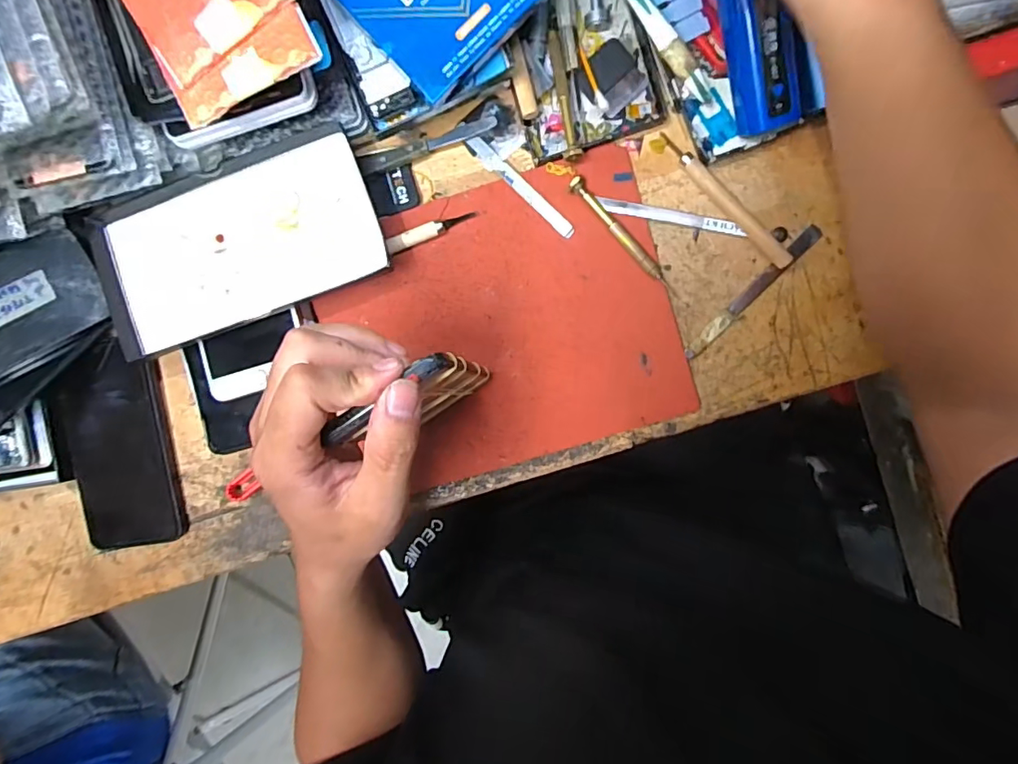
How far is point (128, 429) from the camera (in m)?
0.406
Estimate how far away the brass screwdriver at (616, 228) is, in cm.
37.7
